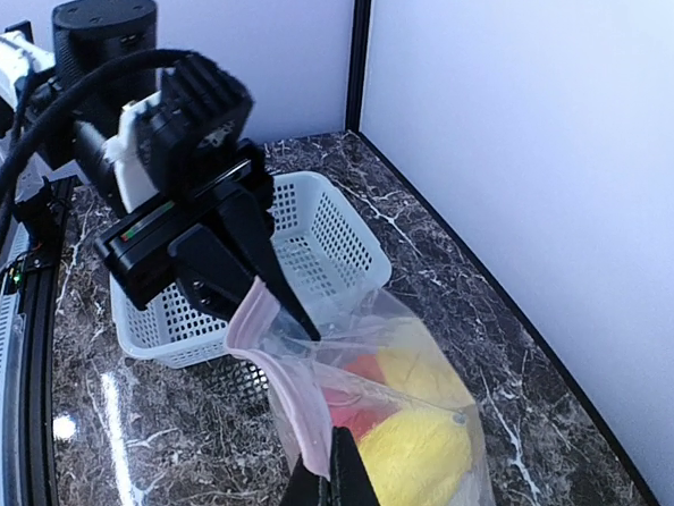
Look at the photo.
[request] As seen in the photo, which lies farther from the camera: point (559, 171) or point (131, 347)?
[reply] I think point (559, 171).
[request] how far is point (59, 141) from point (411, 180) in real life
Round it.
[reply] ~72cm
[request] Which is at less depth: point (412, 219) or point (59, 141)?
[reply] Point (59, 141) is closest.
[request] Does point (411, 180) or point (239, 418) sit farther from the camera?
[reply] I'd go with point (411, 180).
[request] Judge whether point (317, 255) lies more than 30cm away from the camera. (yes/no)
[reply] yes
